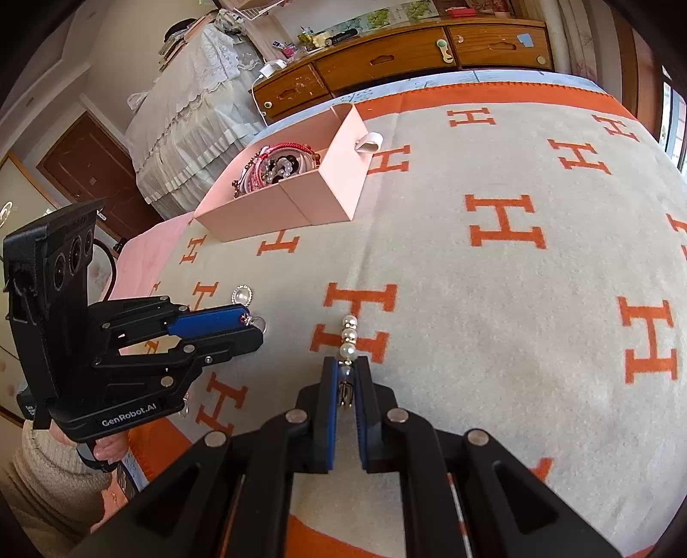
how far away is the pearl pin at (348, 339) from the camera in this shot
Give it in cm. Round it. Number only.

13

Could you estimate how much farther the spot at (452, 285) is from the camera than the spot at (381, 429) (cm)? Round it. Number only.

6

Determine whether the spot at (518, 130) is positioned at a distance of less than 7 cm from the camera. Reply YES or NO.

NO

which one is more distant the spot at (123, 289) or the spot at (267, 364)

spot at (123, 289)

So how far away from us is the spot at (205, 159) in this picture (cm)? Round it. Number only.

116

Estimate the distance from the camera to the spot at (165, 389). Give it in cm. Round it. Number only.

10

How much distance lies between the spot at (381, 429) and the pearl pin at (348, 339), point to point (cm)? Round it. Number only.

6

